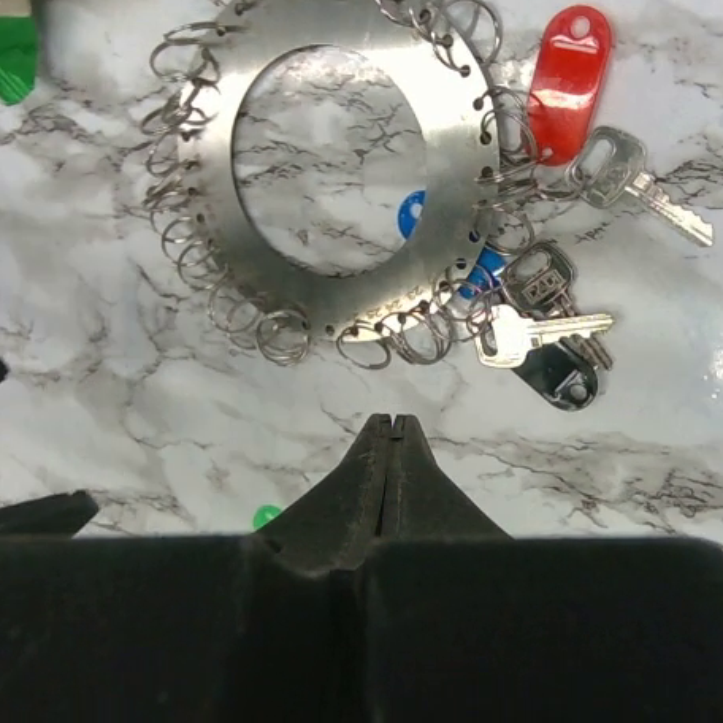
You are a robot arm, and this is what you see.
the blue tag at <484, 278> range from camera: 23 cm
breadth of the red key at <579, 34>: 2 cm
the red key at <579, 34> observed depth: 19 cm
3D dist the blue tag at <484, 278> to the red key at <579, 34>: 9 cm
